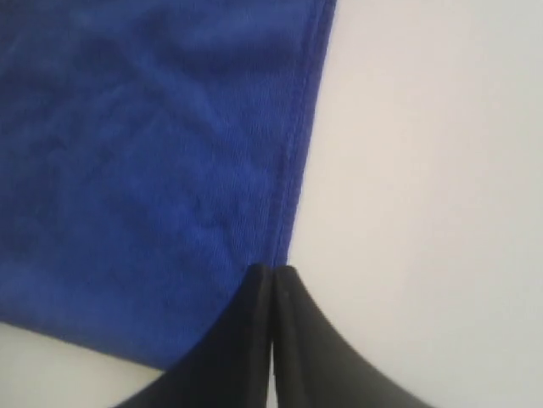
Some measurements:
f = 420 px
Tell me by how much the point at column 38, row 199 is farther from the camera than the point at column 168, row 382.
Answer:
15.9 centimeters
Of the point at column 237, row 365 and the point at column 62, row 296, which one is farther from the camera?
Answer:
The point at column 62, row 296
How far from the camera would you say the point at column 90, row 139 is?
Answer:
21.4 centimeters
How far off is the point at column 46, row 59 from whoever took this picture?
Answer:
21.6 centimeters
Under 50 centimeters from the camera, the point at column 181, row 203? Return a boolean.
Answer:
True
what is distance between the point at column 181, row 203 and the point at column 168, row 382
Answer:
14.6 centimeters
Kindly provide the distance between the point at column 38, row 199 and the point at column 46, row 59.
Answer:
7.2 centimeters
